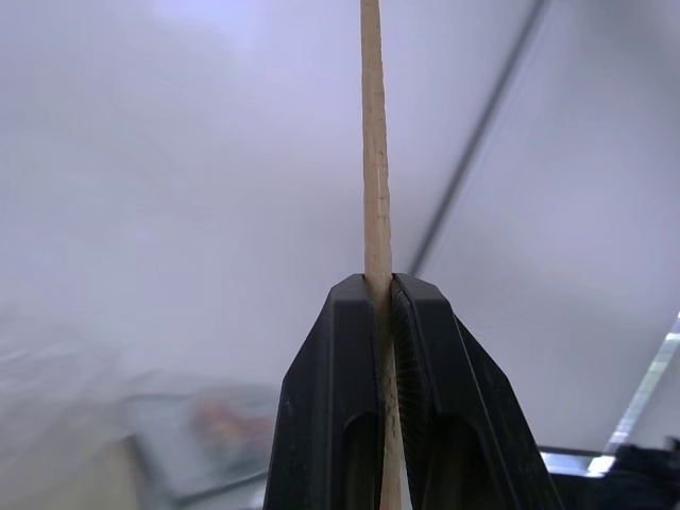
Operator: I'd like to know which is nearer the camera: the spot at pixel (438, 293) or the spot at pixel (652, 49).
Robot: the spot at pixel (438, 293)
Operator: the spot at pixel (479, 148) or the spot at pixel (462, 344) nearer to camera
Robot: the spot at pixel (462, 344)
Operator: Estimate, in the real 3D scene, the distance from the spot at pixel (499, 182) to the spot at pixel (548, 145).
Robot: approx. 12.3 cm
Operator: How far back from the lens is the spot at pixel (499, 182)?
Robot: approx. 81.8 cm
